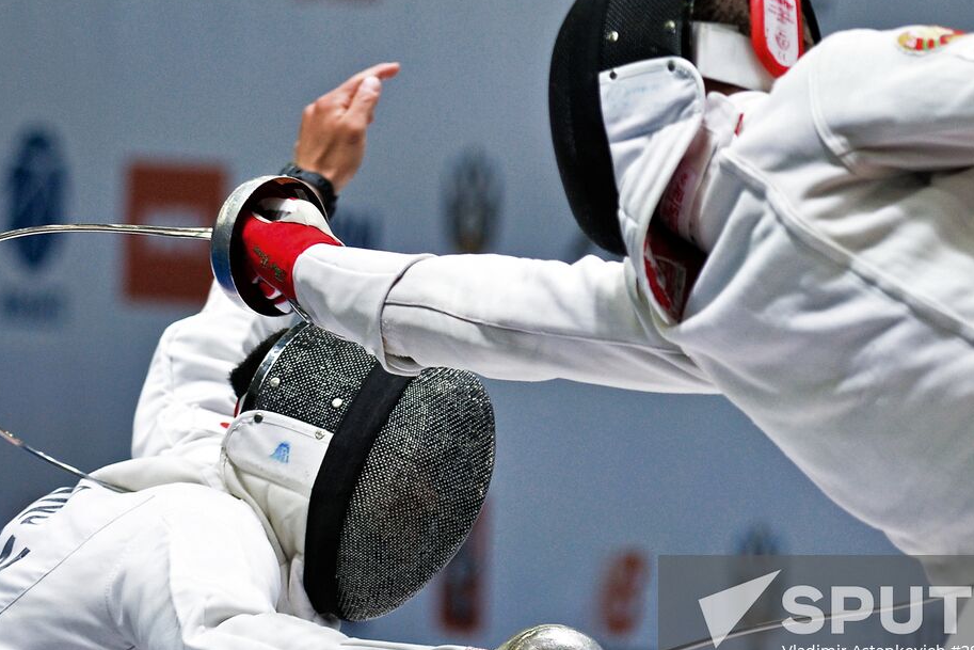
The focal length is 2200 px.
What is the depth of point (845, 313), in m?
1.977
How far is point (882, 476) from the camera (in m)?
2.035
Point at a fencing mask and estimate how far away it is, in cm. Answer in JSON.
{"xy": [659, 32], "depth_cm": 211.1}
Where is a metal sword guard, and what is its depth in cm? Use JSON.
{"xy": [234, 242], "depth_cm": 230.8}
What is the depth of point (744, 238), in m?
2.018
